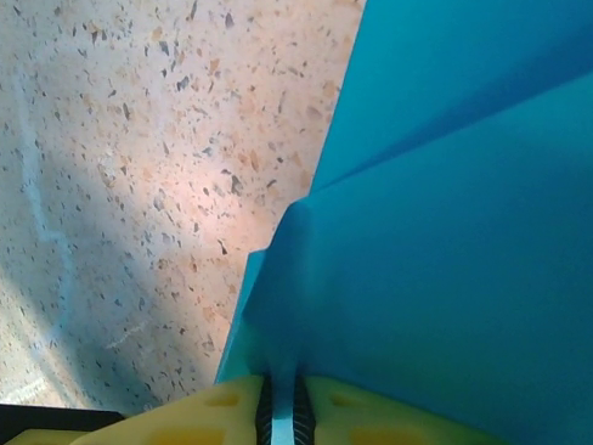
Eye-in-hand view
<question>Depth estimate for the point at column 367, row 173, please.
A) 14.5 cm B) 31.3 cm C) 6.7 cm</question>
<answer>C)</answer>
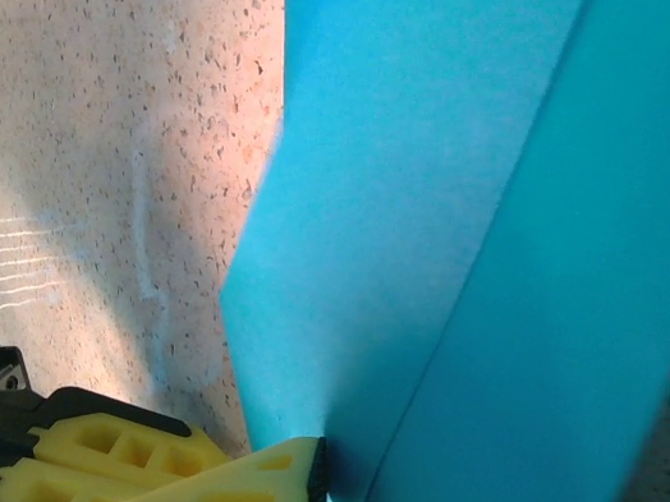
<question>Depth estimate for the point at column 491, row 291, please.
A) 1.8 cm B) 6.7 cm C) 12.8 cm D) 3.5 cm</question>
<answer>B)</answer>
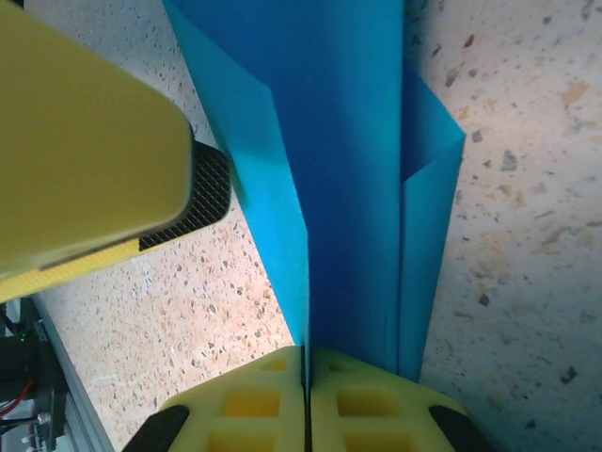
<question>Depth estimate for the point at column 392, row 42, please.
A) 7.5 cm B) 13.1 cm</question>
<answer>A)</answer>
